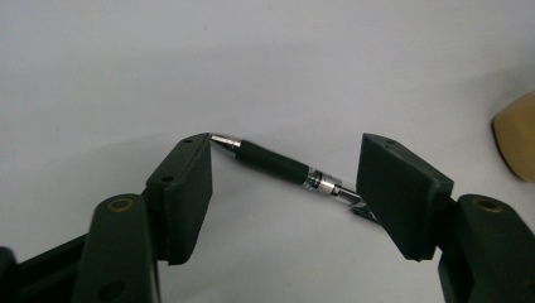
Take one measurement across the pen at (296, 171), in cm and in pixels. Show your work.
Physical size: about 1.1 cm
Edge pixels: (292, 182), (301, 163)
Size in pixels = sqrt((301 - 292)^2 + (182 - 163)^2) = 21 px
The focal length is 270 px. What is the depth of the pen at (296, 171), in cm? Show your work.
Distance from the camera = focal length * physical size / size in pixels = 270 * 1.1 / 21 = 14.1 cm
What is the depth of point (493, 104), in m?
0.222
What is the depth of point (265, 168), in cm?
14.2
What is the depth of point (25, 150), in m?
0.115
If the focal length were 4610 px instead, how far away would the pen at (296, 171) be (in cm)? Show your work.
Distance from the camera = focal length * physical size / size in pixels = 4610 * 1.1 / 21 = 241.5 cm
